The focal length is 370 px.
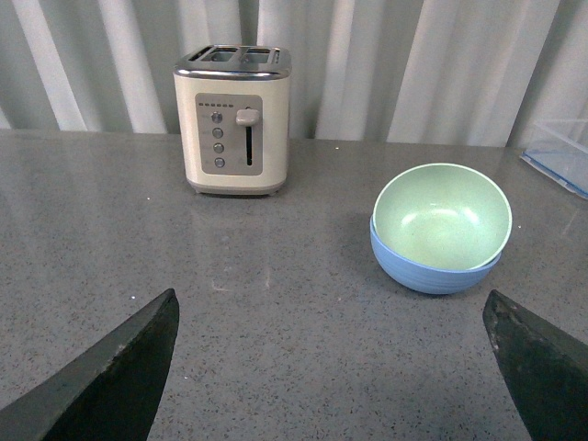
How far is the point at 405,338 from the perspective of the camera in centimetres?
33.5

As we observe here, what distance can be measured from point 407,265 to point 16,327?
364mm

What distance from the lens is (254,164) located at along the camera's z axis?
0.50 m

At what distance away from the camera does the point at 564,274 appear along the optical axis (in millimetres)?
424

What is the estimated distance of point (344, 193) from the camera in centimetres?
57.3

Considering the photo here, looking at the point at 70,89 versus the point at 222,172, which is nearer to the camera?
the point at 222,172

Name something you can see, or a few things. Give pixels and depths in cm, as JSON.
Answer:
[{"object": "blue bowl", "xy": [432, 273], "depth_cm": 33.9}]

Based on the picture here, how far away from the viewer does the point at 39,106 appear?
75.6cm

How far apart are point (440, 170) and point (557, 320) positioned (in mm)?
192

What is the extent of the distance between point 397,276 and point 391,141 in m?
0.49

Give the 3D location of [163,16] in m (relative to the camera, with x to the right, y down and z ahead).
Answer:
(-0.239, -0.386, 0.668)

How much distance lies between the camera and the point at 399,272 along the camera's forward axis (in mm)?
360

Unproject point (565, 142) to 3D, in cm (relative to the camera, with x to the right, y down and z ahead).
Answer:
(46.7, -14.3, 62.4)

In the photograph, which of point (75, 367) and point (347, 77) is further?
point (347, 77)

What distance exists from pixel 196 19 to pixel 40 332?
0.58 meters

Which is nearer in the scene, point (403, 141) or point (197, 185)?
point (197, 185)

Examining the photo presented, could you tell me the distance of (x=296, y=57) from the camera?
0.70 metres

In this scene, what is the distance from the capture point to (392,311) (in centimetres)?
36.2
